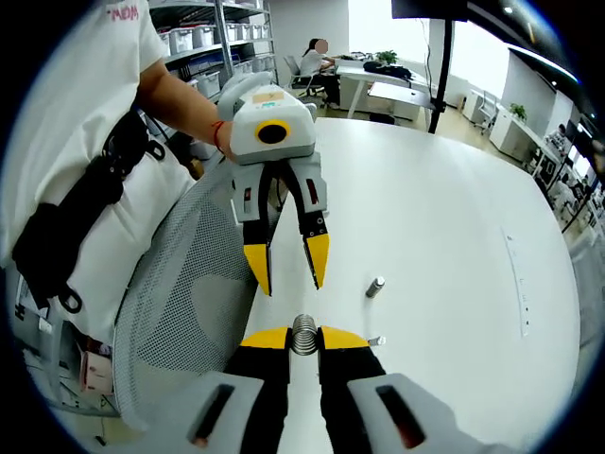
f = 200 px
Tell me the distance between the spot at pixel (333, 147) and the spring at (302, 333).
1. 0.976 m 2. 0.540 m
2
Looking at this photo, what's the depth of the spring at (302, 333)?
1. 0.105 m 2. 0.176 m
1
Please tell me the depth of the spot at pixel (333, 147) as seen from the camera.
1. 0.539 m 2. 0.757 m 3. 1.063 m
1
